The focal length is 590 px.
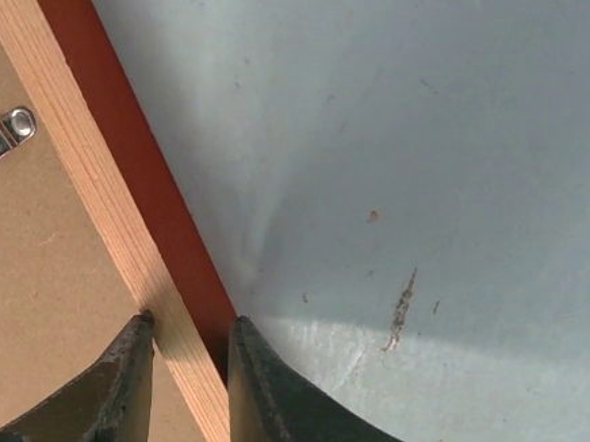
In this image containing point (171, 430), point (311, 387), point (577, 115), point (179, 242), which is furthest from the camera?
point (171, 430)

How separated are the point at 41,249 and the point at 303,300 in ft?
0.25

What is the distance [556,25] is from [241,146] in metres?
0.07

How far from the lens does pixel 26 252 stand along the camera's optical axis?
0.524ft

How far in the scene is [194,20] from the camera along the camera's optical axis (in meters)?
0.13

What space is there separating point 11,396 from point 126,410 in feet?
0.44

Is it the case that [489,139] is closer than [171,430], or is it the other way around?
[489,139]

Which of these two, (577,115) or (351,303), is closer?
(577,115)

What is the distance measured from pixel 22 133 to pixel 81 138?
2.7cm

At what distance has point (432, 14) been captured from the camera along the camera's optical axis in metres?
0.12

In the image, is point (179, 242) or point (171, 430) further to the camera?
point (171, 430)

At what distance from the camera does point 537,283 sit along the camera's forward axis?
132 mm

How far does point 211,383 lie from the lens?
146mm

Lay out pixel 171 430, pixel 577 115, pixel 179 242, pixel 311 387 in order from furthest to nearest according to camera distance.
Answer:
pixel 171 430
pixel 179 242
pixel 577 115
pixel 311 387

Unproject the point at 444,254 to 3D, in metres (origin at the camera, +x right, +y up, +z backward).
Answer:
(0.032, -0.008, -0.136)

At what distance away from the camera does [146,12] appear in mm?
132

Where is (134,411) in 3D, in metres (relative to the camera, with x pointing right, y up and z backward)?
(-0.027, -0.032, -0.092)

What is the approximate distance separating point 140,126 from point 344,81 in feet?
0.16

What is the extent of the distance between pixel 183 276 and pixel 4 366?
91mm

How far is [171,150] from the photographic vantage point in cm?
14.4

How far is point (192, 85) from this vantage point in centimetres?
13.6

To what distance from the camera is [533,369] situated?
14.1cm

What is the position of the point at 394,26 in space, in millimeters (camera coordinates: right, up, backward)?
(18, 37, -120)
